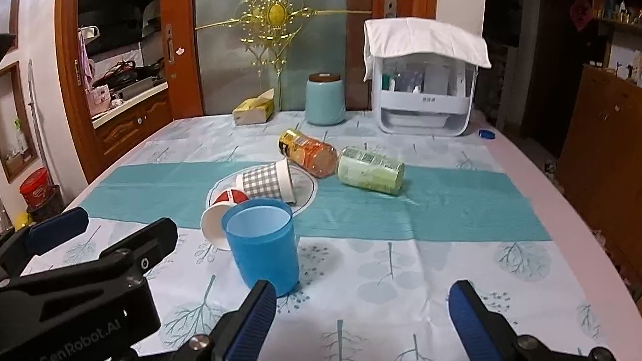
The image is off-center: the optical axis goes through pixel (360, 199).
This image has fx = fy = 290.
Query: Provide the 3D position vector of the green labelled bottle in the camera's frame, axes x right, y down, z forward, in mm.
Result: (0, -62, 465)
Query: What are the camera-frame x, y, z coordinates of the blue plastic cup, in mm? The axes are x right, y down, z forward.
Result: (-91, 47, 265)
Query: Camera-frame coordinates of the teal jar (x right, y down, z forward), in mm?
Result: (-103, -273, 728)
